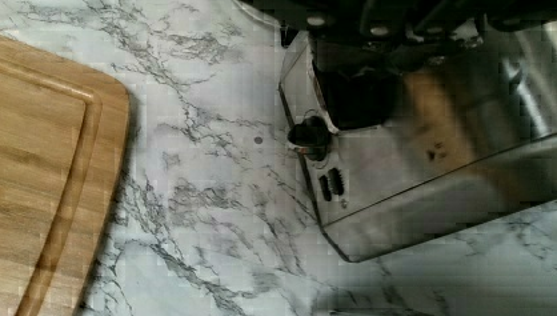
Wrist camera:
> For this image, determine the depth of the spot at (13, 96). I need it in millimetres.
~247 mm.
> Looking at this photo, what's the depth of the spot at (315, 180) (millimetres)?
~269 mm.
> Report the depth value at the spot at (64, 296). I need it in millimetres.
~221 mm.
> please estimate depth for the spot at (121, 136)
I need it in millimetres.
~258 mm.
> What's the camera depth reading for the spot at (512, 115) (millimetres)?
~149 mm.
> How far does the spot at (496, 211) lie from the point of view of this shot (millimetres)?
~168 mm.
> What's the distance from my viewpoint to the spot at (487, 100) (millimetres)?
~154 mm.
